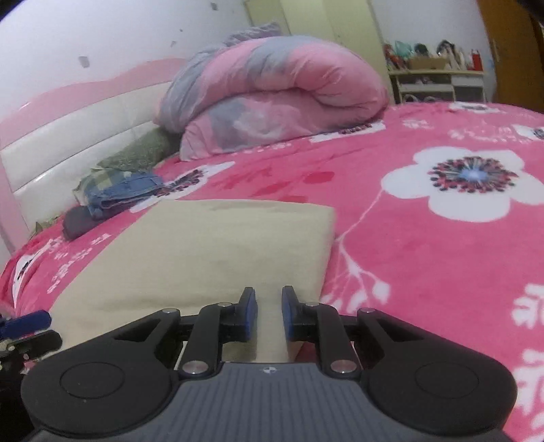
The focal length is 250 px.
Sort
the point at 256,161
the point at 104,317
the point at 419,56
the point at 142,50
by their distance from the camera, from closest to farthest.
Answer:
the point at 104,317 → the point at 256,161 → the point at 142,50 → the point at 419,56

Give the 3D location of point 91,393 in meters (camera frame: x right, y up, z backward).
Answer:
(-0.039, -0.035, -0.037)

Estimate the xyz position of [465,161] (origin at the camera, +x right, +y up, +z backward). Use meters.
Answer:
(0.290, 0.106, -0.282)

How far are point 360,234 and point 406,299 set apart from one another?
8.9 centimetres

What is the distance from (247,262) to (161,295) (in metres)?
0.06

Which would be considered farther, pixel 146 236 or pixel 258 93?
pixel 258 93

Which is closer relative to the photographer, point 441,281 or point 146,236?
point 441,281

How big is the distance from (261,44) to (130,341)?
79.3 cm

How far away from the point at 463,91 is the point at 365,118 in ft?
5.07

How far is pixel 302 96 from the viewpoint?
1.999 feet

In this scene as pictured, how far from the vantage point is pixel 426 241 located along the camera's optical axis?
7.11 inches

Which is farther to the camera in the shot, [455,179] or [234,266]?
[455,179]

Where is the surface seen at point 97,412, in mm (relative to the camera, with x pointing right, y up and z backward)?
(-35, -36, -33)

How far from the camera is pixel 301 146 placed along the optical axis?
1.830 ft

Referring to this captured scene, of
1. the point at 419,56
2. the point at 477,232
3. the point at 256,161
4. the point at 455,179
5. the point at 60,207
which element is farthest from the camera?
the point at 419,56

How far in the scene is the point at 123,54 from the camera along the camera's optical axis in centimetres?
93.5

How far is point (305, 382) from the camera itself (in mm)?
51

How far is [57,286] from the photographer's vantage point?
0.961 ft

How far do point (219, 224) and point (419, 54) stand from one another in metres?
2.20

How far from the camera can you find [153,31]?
1050 mm

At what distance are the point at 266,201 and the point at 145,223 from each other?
0.410ft

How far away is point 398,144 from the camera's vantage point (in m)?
0.41

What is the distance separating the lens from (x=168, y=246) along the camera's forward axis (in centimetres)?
19.5
